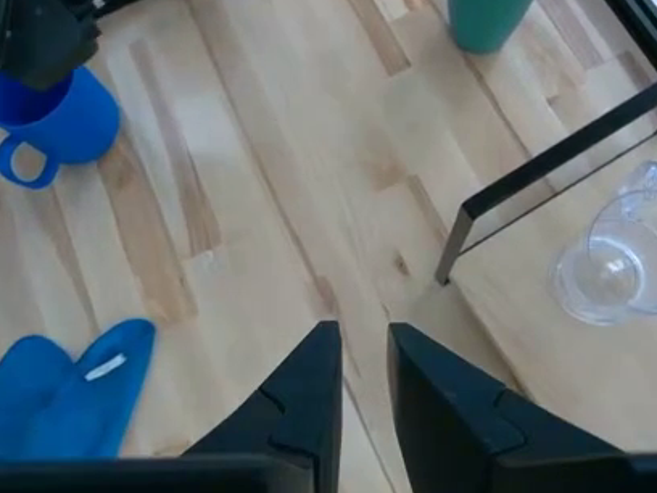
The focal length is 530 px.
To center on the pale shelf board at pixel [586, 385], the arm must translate right.
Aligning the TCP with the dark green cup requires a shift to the right.
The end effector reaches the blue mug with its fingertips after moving 9.0 inches left, 0.4 inches up and 13.1 inches forward.
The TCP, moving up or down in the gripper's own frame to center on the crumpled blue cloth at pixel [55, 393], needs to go 8.0 inches down.
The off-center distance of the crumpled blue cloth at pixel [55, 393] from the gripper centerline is 9.3 inches left.
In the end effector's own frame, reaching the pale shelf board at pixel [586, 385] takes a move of 6.6 inches right, 6.1 inches down and 8.2 inches forward.
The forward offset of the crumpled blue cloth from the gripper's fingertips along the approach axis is 10.5 inches.
